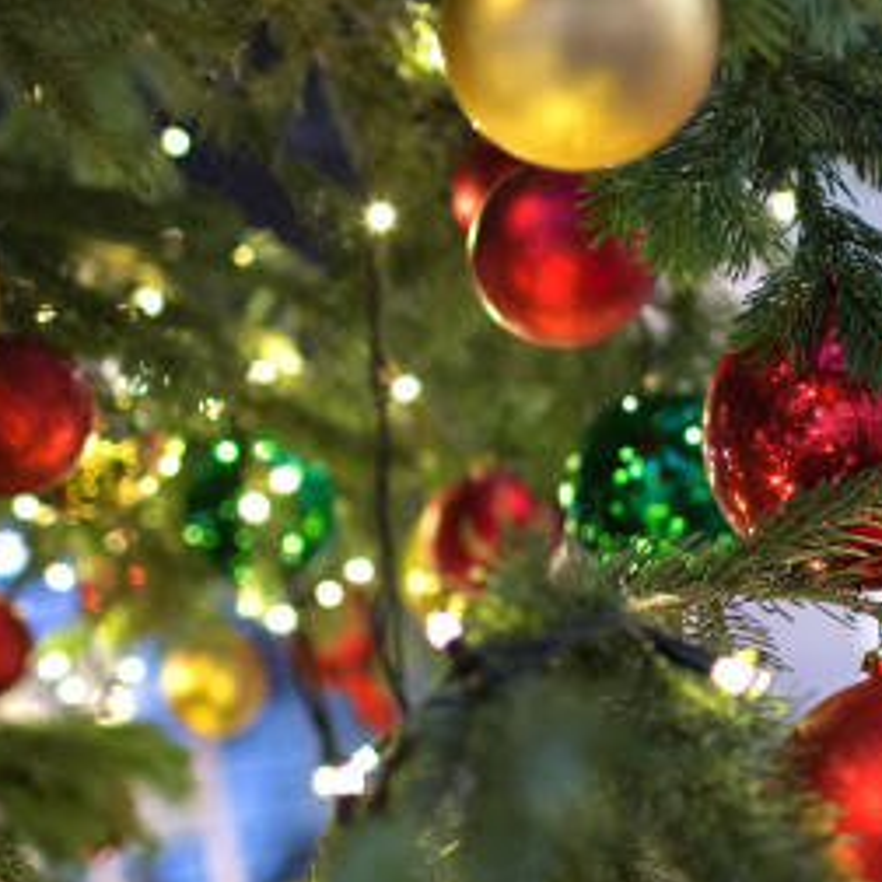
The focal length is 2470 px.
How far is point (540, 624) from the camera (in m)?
0.562
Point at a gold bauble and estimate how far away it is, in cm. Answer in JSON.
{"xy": [579, 29], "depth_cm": 62.1}
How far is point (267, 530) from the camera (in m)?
1.228
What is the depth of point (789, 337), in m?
0.670
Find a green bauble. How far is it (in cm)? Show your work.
Pixel: (642, 477)
Edge pixels: (610, 551), (673, 397)
Size in the image = √((673 - 610)² + (551 - 397)²) = 166 px
True size ≈ 6.5 cm
Depth = focal length · true size / size in the image = 2470 · 6.5 / 166 = 96.7 cm
